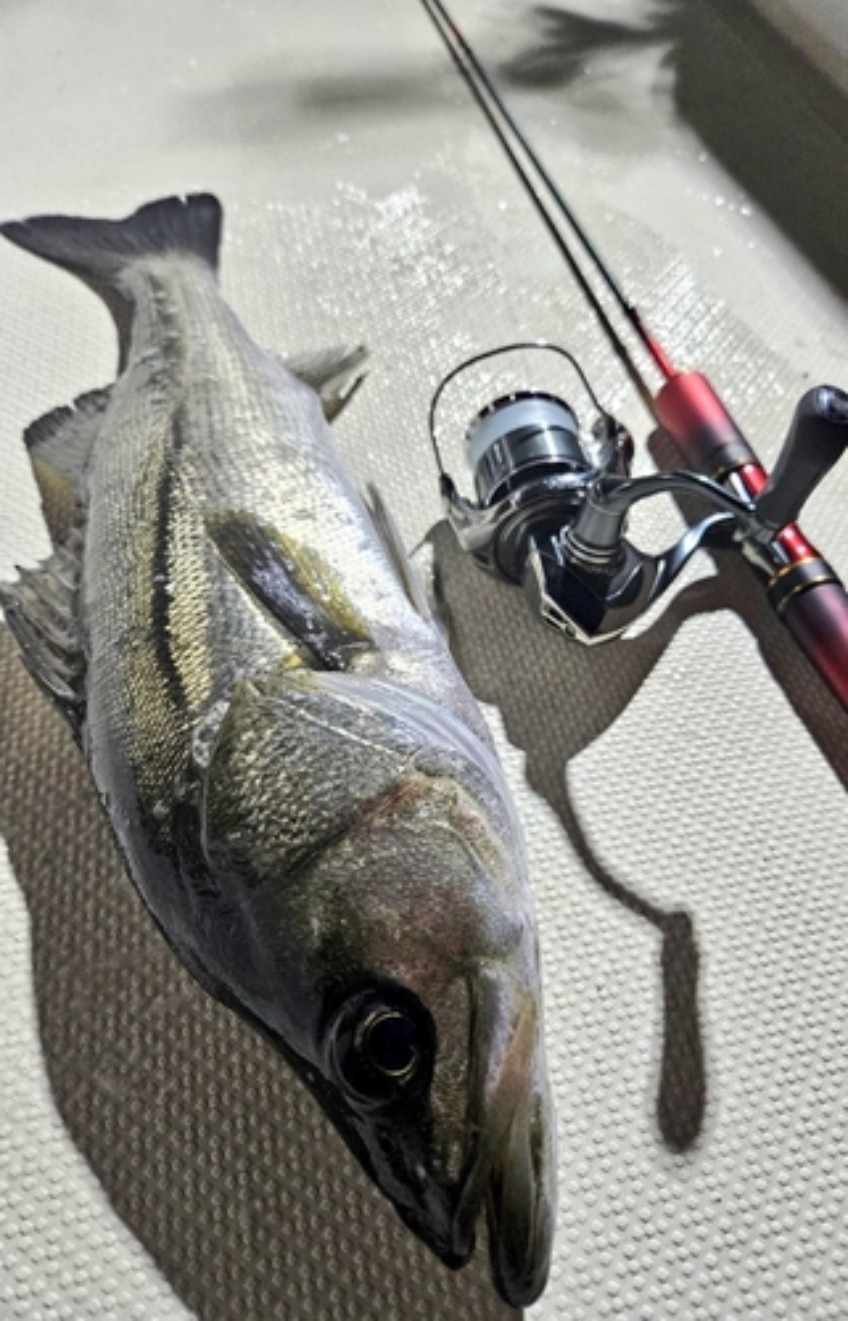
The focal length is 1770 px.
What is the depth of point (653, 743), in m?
0.74
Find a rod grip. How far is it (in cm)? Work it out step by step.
Pixel: (701, 426)
Edges: (667, 381), (733, 468)
Size in pixels = √((733 − 667)² + (468 − 381)²) = 109 px
Physical size ≈ 5.0 cm
Depth = focal length × physical size ÷ size in pixels = 1770 × 5.0 ÷ 109 = 81.2 cm
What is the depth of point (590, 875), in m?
0.70
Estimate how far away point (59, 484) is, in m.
0.76
